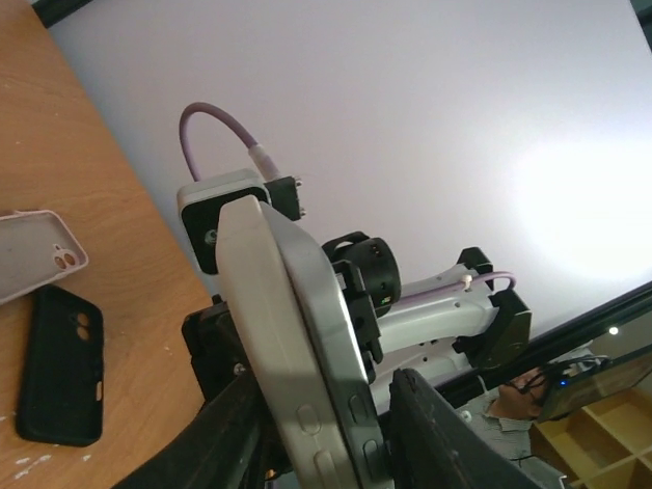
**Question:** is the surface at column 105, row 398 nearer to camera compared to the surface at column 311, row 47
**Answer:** Yep

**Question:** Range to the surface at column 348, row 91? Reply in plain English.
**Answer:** It's 75.5 cm away.

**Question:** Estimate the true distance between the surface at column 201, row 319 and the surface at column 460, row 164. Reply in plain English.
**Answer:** About 67.4 cm apart.

